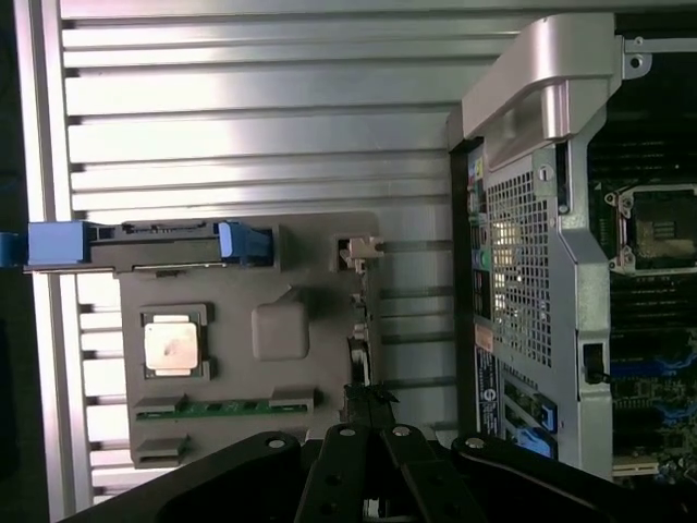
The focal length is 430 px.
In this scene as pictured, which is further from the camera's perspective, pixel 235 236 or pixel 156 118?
pixel 156 118

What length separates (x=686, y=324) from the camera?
359 mm

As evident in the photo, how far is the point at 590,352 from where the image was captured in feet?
0.674

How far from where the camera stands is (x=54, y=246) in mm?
204

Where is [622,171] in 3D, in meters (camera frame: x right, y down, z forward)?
(0.229, -0.079, 0.353)

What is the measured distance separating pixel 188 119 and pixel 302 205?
0.121 m

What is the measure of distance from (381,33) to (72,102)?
0.270 m

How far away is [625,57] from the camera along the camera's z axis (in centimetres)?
20.3

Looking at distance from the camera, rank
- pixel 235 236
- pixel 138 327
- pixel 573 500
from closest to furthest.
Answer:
pixel 573 500 → pixel 235 236 → pixel 138 327

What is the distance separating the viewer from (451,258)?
1.224ft

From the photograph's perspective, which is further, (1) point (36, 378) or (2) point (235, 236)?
(1) point (36, 378)

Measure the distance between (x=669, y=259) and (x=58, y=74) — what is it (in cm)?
54.0

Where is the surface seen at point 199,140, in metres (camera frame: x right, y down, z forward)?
(-0.126, -0.108, 0.363)

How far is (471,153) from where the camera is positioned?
1.124 ft

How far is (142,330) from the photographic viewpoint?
1.164 feet

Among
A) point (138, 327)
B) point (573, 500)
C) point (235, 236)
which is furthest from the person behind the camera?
point (138, 327)

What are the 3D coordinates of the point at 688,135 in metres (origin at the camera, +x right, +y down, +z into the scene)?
(0.284, -0.109, 0.353)

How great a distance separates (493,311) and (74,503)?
39.1 centimetres

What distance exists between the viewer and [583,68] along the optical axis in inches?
7.86

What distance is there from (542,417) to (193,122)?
1.119ft

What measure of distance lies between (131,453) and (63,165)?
25.2 centimetres

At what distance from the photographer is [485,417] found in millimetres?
360

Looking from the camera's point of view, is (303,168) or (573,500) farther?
(303,168)
